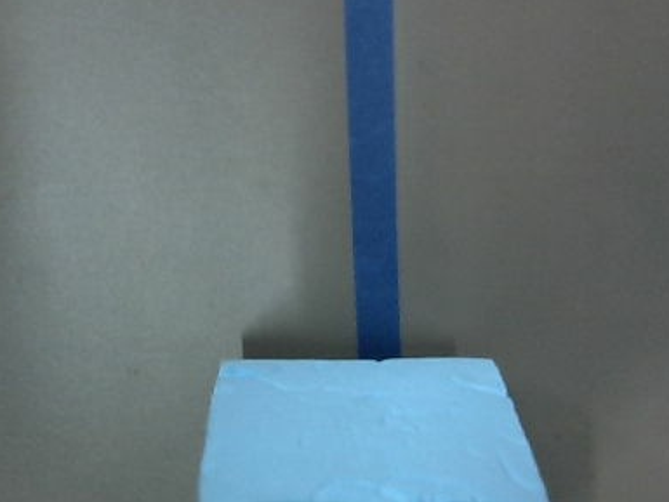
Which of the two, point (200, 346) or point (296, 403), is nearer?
point (296, 403)

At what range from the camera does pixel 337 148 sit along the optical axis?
17.6 cm

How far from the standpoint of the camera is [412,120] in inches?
6.86

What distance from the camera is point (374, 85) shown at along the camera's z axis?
0.566 ft

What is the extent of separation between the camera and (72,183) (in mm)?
180

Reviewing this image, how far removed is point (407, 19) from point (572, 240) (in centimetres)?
6.0

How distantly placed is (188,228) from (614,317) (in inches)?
3.87

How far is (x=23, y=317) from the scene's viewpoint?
7.44 inches

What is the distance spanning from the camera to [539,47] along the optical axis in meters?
0.170

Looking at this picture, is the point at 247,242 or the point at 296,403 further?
the point at 247,242

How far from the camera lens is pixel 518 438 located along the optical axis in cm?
15.2

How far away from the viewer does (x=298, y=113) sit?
17.4 cm

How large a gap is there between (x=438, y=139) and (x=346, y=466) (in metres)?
0.073

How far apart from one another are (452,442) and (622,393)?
0.061 m

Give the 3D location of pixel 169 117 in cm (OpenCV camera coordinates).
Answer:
(-3.6, -2.9, 17.5)

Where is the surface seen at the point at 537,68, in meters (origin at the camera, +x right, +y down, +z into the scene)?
(0.042, -0.038, 0.171)

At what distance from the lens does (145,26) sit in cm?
17.0

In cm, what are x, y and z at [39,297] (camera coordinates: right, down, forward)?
(-6.9, 1.1, 18.8)

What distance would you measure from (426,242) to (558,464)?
0.065m

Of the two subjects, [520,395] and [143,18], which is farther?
[520,395]
